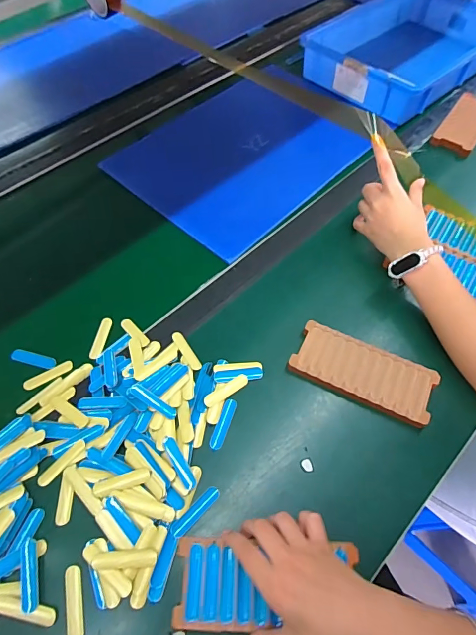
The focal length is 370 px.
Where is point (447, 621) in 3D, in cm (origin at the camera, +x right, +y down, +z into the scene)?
(15.9, 23.0, 27.2)

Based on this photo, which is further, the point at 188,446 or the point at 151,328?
the point at 151,328

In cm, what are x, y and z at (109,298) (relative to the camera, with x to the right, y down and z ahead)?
(-19.1, -2.8, 55.6)

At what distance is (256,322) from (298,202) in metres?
0.231

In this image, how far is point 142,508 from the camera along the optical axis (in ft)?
1.278

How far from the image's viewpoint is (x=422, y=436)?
1.424 feet

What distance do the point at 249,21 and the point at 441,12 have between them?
0.451m

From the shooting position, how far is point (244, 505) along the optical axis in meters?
0.401

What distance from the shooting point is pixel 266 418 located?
44.9 centimetres

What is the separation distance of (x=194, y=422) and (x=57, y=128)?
0.658 m

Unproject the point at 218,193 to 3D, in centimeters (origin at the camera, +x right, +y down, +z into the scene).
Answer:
(-3.3, -21.4, 65.7)

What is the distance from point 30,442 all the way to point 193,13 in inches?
42.12

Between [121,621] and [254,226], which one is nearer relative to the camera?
[121,621]

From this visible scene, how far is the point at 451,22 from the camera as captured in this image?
88.9 cm

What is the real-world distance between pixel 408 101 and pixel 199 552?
2.590 ft

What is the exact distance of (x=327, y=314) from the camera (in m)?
0.534

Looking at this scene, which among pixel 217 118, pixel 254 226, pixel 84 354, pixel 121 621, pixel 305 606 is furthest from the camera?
pixel 217 118

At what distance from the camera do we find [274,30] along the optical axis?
0.938 metres

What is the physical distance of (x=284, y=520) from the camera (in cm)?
35.2

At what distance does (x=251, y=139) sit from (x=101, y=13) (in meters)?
0.366

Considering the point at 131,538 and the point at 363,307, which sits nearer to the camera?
the point at 131,538

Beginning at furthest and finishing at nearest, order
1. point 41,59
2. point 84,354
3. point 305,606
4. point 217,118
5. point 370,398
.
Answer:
point 41,59
point 217,118
point 84,354
point 370,398
point 305,606

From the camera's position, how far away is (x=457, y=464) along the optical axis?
0.601 meters
